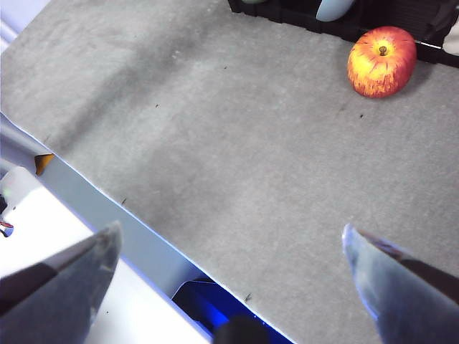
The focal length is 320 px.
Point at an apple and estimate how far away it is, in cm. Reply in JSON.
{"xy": [381, 61], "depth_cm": 33.8}
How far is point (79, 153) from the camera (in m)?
0.517
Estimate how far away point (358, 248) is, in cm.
12.1
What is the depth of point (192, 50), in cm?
53.3
